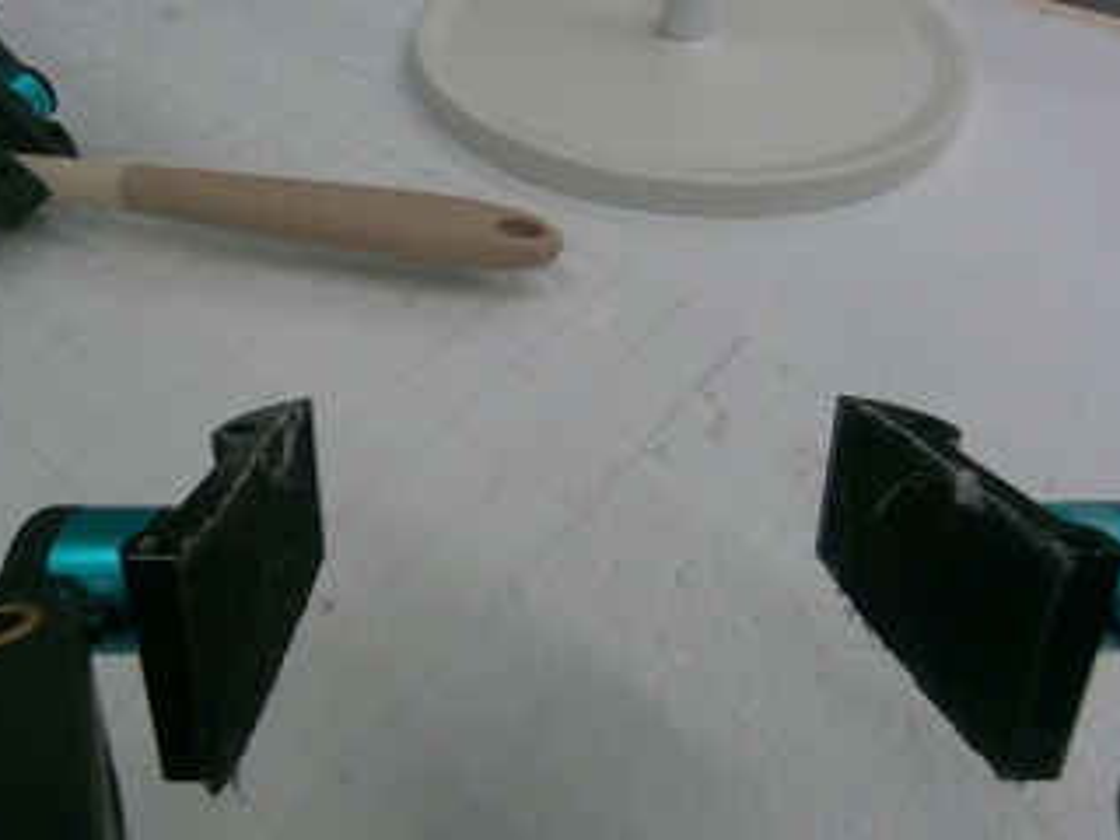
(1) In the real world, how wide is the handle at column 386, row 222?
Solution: Approx. 1.8 centimeters.
